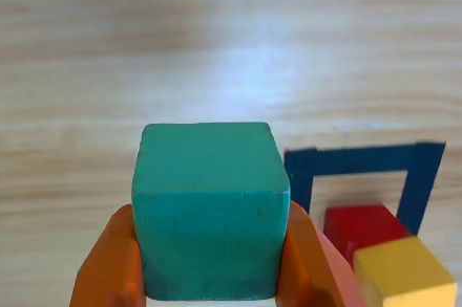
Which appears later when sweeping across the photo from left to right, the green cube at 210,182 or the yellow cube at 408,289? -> the yellow cube
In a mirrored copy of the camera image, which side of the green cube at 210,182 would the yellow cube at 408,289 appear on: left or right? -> left
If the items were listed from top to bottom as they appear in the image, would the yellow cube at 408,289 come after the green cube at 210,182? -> yes
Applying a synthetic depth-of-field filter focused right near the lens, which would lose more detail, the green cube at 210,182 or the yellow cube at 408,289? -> the yellow cube
